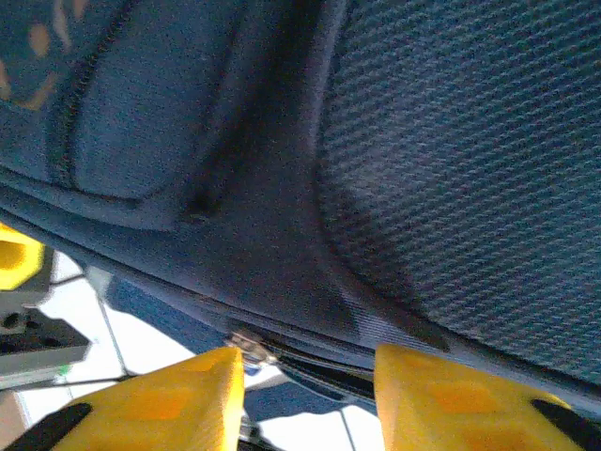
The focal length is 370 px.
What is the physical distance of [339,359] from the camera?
4.27 inches

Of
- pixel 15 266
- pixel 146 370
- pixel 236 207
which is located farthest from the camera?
pixel 146 370

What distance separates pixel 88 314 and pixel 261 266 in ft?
1.03

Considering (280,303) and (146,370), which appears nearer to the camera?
(280,303)

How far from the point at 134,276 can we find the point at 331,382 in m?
0.07

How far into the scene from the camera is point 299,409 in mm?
252

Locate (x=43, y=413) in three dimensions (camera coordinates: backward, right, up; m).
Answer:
(-0.406, -0.284, -0.204)

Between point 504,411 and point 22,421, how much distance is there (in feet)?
1.81

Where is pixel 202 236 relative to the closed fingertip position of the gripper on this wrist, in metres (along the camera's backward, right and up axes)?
(-0.002, -0.027, 0.033)

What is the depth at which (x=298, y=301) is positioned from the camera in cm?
9.3

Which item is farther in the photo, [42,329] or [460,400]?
[42,329]

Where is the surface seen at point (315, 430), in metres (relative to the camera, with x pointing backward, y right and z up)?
(-0.252, 0.011, -0.137)

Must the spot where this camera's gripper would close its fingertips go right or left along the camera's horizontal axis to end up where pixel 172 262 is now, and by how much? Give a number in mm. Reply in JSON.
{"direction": "left", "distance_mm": 36}

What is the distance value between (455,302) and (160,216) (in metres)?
0.07

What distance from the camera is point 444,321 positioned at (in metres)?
0.08

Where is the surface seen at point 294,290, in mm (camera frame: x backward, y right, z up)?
(-92, -1, -15)

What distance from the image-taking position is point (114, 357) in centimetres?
33.3

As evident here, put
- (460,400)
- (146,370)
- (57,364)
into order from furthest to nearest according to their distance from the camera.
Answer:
(146,370)
(57,364)
(460,400)

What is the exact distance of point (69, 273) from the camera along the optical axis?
338mm

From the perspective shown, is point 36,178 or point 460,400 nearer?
point 460,400

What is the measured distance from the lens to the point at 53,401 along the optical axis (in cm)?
39.3

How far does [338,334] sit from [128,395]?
0.05 m

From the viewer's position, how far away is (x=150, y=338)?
1.006 ft

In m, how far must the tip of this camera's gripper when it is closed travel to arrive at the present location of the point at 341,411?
0.17

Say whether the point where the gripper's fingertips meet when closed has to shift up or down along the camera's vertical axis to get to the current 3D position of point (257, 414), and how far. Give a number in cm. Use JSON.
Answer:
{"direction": "down", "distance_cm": 9.9}

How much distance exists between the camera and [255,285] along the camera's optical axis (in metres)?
0.10

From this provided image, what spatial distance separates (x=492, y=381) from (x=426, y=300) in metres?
0.02
